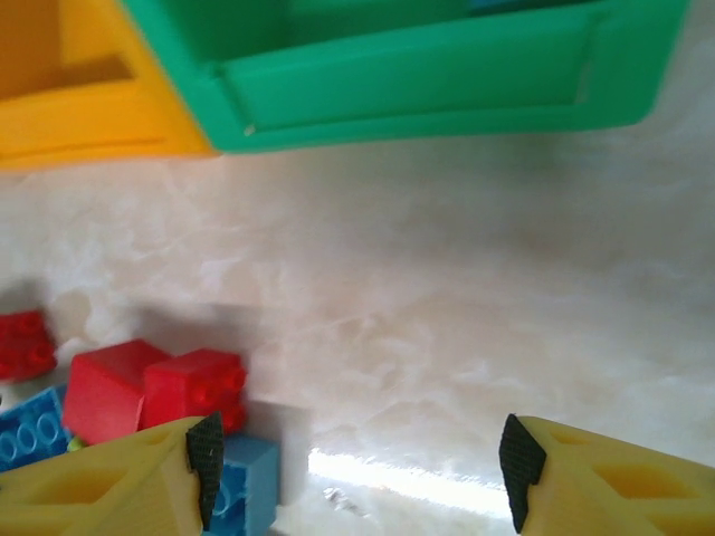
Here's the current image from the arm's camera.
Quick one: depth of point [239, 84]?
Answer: about 119 millimeters
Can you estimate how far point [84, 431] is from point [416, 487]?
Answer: about 131 millimeters
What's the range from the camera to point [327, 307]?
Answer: about 165 millimeters
